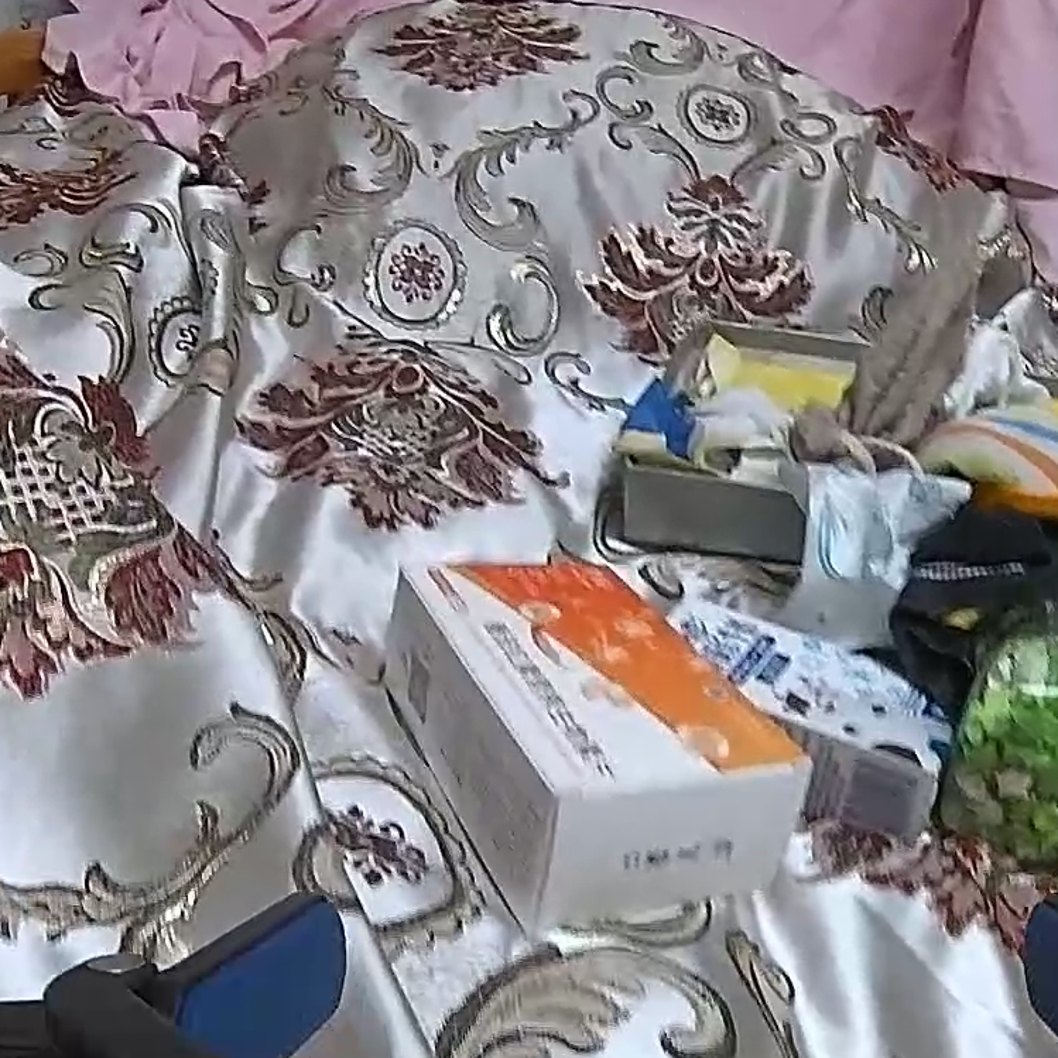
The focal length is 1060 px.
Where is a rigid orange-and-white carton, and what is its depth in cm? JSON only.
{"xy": [589, 728], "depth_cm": 26.8}
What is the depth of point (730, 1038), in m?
0.23
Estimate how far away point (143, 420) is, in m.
0.37
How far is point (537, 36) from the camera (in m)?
0.75
